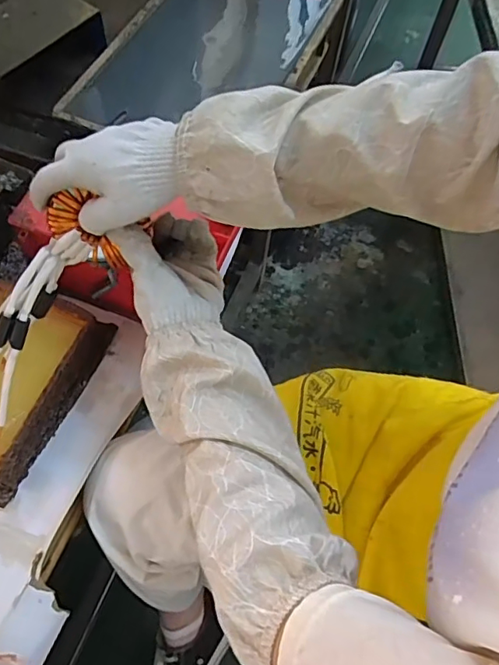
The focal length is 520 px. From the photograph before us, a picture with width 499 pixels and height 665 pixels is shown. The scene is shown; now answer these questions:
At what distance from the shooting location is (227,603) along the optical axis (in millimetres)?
313

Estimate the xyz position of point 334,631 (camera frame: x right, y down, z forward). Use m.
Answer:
(0.041, 0.152, 0.274)

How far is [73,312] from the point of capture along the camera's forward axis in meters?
0.549

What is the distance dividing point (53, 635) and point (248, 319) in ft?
3.598

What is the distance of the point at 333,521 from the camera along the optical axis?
0.470 meters

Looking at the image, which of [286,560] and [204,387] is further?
[204,387]

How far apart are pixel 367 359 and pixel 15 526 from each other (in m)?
1.146

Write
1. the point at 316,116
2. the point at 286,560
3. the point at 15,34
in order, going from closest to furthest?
the point at 286,560, the point at 316,116, the point at 15,34

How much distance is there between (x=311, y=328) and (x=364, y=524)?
1072mm

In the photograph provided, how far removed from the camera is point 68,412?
563mm

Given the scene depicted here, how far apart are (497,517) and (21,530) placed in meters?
0.435

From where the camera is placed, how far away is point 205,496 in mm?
358

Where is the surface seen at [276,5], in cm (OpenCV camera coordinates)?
(4.1, -56.5, 90.8)

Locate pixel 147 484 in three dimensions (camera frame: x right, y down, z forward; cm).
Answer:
(-9.7, 14.3, 47.9)

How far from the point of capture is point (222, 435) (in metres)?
0.379

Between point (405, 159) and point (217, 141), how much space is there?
0.410ft

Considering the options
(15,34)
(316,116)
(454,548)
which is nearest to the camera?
(454,548)

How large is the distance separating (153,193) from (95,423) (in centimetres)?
27.7

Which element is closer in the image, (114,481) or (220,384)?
(220,384)

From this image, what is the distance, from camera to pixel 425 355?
4.970ft

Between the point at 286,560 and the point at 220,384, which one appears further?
the point at 220,384

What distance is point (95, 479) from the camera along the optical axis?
0.497 m

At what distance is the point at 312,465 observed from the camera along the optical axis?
0.494 metres
